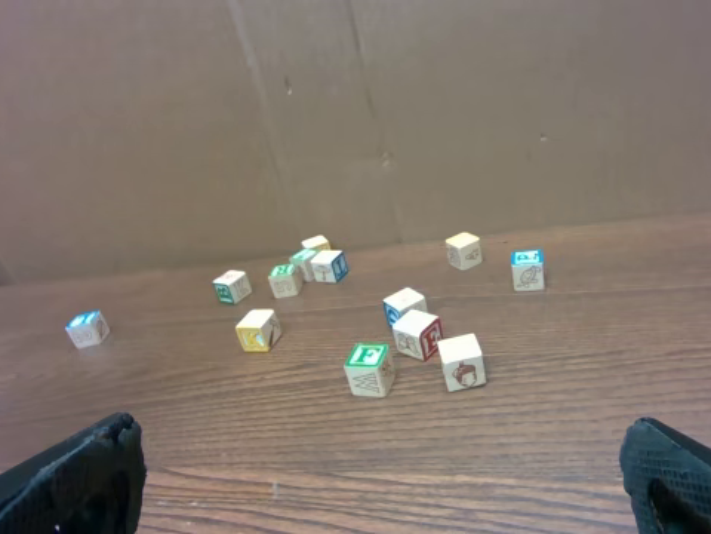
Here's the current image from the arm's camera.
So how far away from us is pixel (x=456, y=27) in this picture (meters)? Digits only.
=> 0.517
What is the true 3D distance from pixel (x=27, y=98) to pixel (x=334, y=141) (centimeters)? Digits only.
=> 48.0
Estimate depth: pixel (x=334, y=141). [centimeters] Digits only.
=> 61.9
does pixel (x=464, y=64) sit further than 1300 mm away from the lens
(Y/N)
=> N.
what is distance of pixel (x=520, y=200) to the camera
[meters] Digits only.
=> 0.586
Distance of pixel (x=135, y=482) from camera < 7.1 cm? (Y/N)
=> N.
